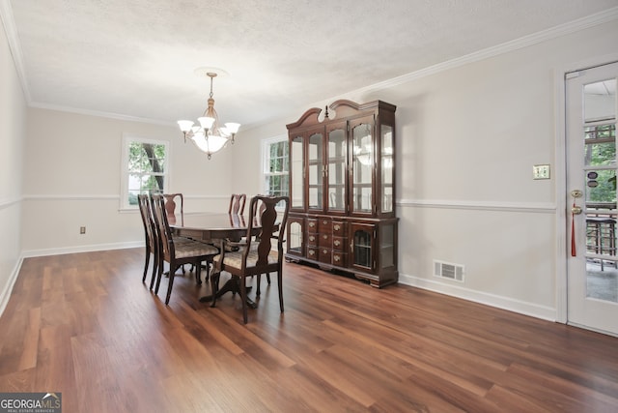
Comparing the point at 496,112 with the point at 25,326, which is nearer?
the point at 25,326

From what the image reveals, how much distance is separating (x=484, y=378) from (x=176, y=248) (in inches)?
108

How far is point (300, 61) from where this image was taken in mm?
3252

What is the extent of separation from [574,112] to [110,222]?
6551 millimetres

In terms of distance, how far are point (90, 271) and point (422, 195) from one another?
423cm

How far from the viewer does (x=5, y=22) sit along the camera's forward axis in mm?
2508

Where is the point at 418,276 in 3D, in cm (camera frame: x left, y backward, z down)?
(-124, -352, 78)

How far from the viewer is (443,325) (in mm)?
2473

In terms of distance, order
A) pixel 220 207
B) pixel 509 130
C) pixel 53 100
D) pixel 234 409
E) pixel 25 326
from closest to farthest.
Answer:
pixel 234 409
pixel 25 326
pixel 509 130
pixel 53 100
pixel 220 207

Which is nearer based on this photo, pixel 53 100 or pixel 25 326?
pixel 25 326

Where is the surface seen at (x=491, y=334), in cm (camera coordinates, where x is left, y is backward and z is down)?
(-136, -233, 95)

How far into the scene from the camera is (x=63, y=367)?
181cm

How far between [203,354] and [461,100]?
127 inches

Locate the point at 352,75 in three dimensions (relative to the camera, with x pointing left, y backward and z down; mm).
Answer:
(-515, -3664, -1529)

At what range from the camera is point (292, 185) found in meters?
4.70

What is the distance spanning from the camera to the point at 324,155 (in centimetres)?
409

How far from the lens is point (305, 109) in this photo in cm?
500

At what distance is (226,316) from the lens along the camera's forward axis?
260 centimetres

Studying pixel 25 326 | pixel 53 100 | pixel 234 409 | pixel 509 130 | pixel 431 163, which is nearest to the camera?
pixel 234 409

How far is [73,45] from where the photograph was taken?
2.95m

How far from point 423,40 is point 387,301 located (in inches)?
95.6

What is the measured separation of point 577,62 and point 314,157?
109 inches
